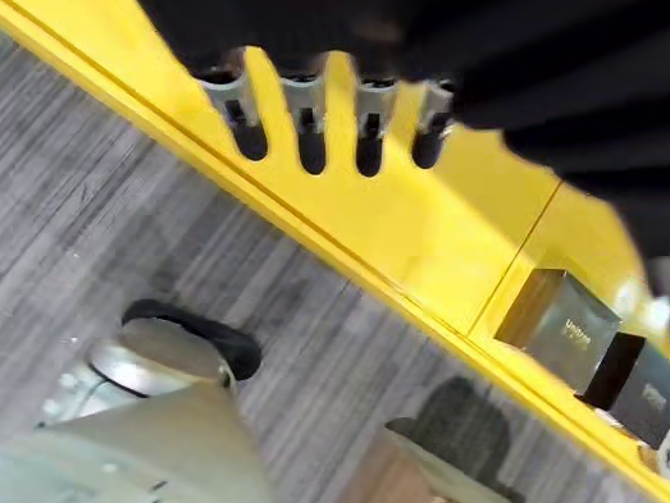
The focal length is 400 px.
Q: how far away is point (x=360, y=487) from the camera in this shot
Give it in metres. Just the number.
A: 0.584
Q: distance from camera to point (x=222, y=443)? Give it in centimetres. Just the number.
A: 26.1
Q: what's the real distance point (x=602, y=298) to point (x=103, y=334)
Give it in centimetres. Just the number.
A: 59.3
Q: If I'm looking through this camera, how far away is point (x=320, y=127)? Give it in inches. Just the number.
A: 6.3
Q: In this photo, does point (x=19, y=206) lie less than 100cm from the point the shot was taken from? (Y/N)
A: Y
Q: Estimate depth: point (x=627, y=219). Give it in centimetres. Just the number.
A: 8.0
